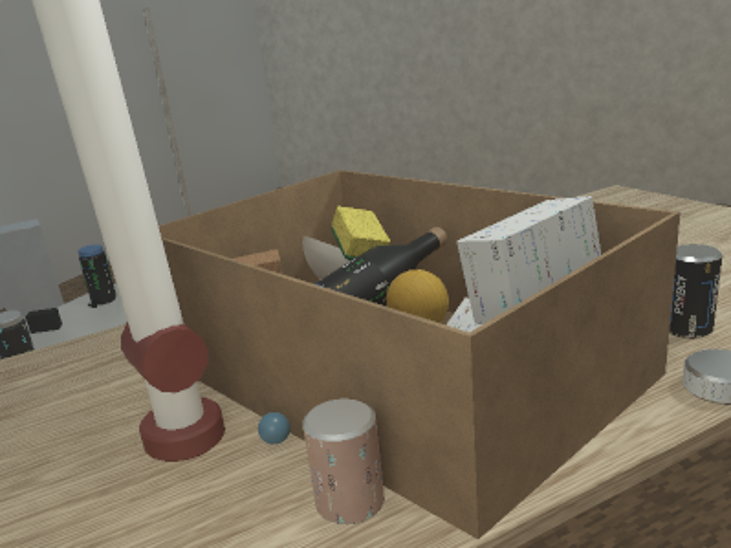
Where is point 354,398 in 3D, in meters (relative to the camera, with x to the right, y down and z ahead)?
(-0.012, 0.134, 0.729)

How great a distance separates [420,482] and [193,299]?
1.375 ft

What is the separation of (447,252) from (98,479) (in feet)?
2.021

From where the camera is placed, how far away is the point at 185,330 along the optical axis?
2.572ft

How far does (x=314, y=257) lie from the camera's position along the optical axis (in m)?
1.036

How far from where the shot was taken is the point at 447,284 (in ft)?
3.710

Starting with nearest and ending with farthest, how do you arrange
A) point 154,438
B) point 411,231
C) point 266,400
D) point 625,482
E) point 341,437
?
point 341,437 → point 625,482 → point 154,438 → point 266,400 → point 411,231

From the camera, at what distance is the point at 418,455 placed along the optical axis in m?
0.679

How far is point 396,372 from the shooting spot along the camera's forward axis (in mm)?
663

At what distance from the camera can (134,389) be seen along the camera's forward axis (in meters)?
1.003

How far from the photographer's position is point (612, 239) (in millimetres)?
895

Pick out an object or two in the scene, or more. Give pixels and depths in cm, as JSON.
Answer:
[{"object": "box", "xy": [526, 253], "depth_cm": 71.3}, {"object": "can", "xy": [695, 290], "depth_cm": 96.0}]

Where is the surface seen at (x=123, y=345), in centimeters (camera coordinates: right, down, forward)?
(-29.5, 8.7, 82.1)

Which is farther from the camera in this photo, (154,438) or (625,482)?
(154,438)

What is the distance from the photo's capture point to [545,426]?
27.60 inches

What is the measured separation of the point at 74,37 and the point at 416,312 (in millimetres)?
464

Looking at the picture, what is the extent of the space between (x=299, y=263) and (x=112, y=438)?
459 millimetres
